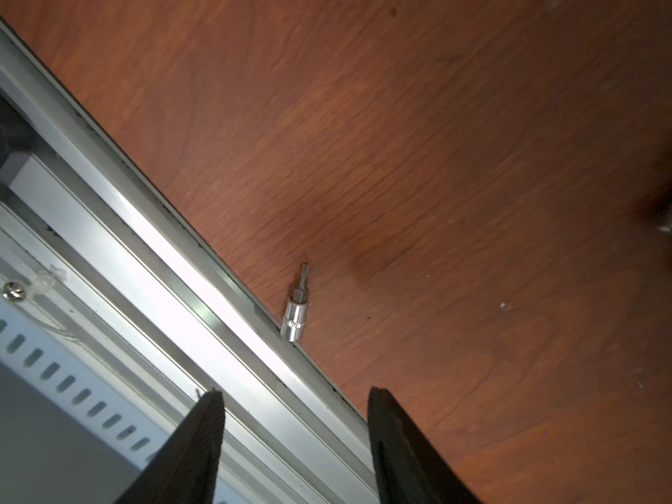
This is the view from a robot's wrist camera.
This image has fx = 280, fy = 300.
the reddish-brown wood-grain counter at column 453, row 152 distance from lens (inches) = 4.5
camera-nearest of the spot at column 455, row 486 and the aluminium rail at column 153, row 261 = spot at column 455, row 486
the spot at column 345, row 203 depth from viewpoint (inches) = 4.6
